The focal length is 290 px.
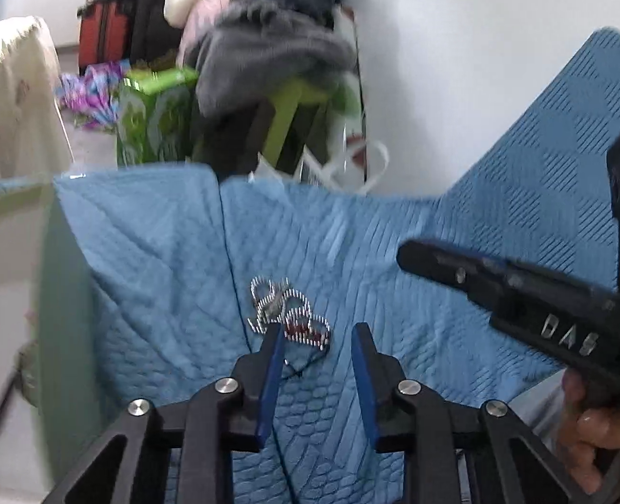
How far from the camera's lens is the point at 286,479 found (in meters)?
0.167

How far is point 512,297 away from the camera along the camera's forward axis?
80 mm

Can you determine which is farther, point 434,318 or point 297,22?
point 297,22

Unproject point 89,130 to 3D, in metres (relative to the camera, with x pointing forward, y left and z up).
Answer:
(0.795, 0.821, 0.454)

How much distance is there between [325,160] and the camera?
2.443ft

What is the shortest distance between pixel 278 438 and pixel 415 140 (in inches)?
25.09

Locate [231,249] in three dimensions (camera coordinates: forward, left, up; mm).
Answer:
(263, 72, 3)

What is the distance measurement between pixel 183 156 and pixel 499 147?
0.801 meters

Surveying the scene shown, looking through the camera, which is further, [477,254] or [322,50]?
[322,50]

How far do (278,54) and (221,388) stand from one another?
561 mm

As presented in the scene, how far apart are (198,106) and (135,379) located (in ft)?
2.122

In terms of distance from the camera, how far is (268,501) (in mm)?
149

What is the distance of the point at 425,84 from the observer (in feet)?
1.814

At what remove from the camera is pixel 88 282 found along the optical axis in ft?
0.595

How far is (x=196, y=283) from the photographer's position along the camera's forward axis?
23.3 centimetres

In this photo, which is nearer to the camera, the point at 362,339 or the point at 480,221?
the point at 362,339

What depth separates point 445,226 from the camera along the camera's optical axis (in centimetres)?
44.9

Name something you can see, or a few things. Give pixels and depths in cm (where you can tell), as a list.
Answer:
- pale green box (62,304)
- blue quilted cover (163,267): 22.9 cm
